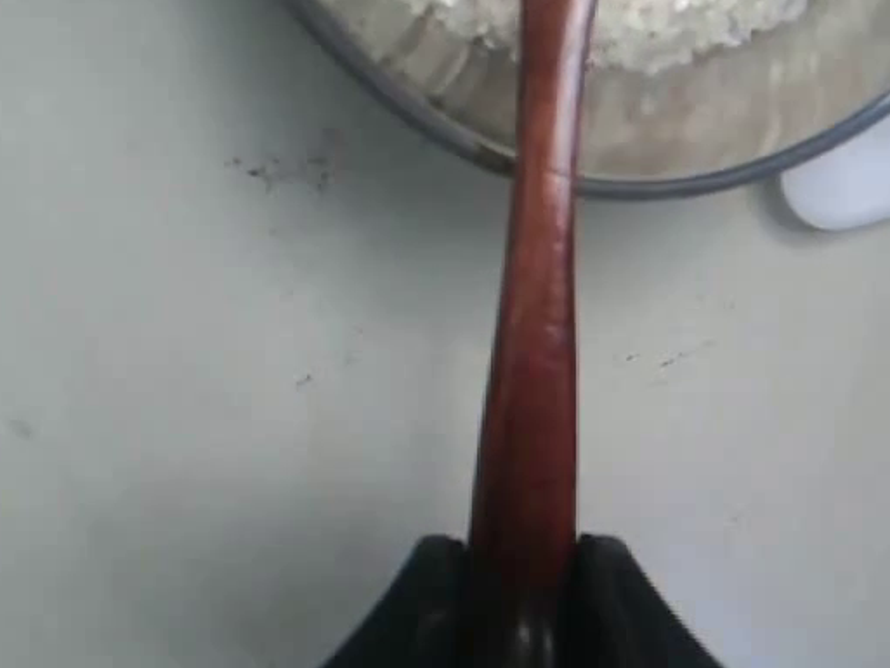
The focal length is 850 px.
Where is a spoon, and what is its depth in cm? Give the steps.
Pixel: (533, 354)
Opposite edges: (490, 367), (576, 372)
Size in the image = sqrt((576 - 490)**2 + (372 - 367)**2) = 86 px
True size ~ 1.1 cm
Depth = focal length * true size / size in the image = 850 * 1.1 / 86 = 10.9 cm
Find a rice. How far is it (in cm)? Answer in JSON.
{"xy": [686, 16], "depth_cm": 13.8}
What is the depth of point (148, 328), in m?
0.173
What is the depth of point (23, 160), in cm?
14.6
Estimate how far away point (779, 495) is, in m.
0.315
